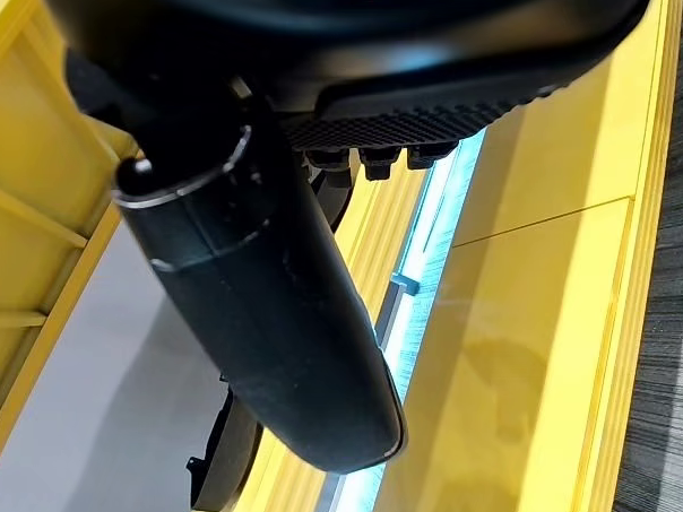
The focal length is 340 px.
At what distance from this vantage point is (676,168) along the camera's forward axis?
60.6 cm

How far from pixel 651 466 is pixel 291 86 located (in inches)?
27.49

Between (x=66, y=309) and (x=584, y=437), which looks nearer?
(x=584, y=437)

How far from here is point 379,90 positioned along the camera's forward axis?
0.052m

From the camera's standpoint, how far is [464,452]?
1.722 feet

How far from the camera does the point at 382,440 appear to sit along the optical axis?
0.265 feet

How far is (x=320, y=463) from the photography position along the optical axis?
80 millimetres

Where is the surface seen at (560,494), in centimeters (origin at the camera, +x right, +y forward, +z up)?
(24.7, 37.1, -26.9)

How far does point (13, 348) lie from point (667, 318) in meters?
1.012

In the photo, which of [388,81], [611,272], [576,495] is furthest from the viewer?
[611,272]

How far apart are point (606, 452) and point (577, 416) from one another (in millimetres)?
43

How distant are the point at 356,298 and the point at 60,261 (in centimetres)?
64.5

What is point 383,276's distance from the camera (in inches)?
13.85

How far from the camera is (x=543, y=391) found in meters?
0.451

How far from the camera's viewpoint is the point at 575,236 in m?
0.530

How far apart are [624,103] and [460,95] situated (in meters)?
0.723

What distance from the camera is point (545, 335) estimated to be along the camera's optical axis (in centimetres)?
49.0

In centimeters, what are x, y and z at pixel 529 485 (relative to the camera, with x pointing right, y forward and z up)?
(23.3, 40.8, -28.3)

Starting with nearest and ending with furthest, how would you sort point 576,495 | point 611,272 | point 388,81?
point 388,81 → point 576,495 → point 611,272

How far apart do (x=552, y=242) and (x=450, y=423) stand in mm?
352

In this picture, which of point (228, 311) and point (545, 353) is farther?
point (545, 353)

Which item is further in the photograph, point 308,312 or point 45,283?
point 45,283

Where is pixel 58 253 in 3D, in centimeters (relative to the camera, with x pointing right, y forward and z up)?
(-43.2, 52.7, 0.3)
